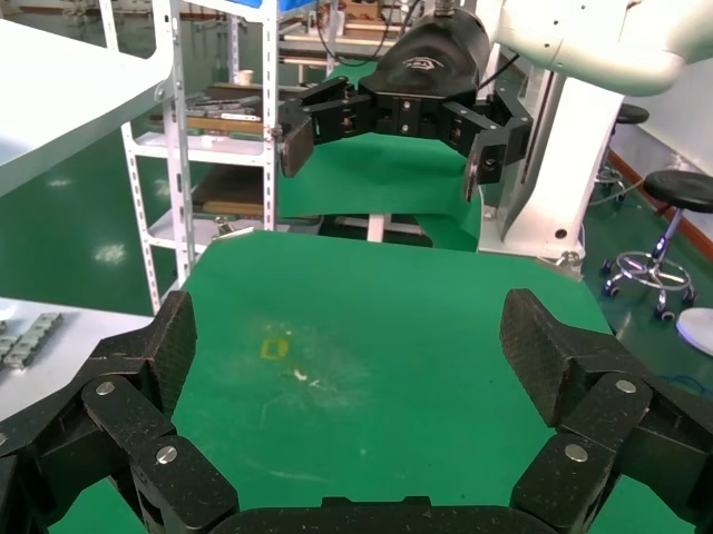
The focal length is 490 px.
the spot at (634, 148) depth (millimeters): 2738
d_depth(the spot at (453, 172), the spot at (553, 285)) (millimeters): 457
depth reading for the spot at (262, 474) (millimeters): 405
the spot at (479, 284)-to-spot at (696, 144) depth gap (millimeters): 1637
depth to the spot at (18, 204) (millimeters): 2116
range the spot at (453, 172) to the spot at (696, 144) (millimeters): 1780
